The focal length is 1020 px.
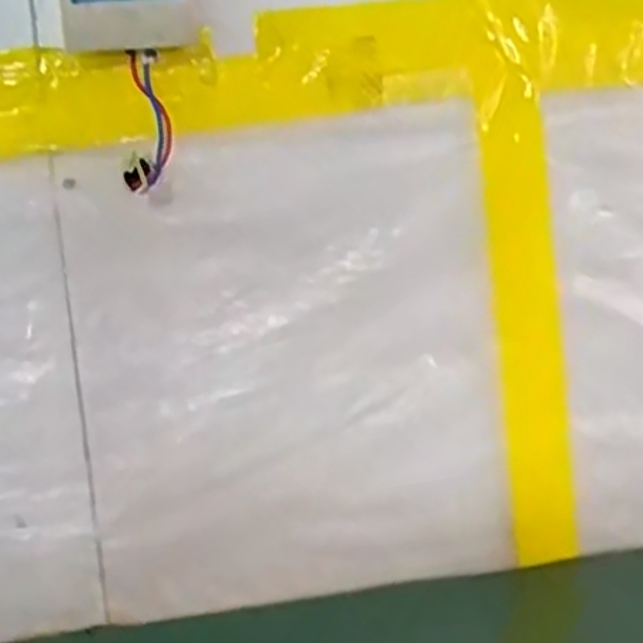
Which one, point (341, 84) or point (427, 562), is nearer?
point (341, 84)

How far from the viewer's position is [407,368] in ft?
2.191

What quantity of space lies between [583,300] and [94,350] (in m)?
0.332

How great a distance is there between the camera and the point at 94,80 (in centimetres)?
55.2

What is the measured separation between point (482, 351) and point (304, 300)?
0.437 feet

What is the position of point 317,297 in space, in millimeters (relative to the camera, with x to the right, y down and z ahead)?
(-3, -15, 645)

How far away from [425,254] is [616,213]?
0.457ft

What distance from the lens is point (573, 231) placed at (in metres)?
0.690

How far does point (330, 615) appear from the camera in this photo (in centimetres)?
63.5

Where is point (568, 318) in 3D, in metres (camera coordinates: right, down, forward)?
(0.171, -0.002, 0.710)

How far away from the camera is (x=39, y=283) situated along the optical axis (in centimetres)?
61.4

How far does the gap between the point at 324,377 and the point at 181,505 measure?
0.393 feet

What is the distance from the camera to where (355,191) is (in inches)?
25.18

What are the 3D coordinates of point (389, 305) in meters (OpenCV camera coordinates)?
(0.044, -0.010, 0.659)

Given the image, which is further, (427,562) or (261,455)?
(427,562)

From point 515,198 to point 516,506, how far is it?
8.68 inches

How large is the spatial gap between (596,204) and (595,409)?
148mm

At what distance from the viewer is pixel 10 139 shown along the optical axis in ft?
1.762

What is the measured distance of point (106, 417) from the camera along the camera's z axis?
2.068 feet

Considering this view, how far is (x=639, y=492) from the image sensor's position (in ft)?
2.455
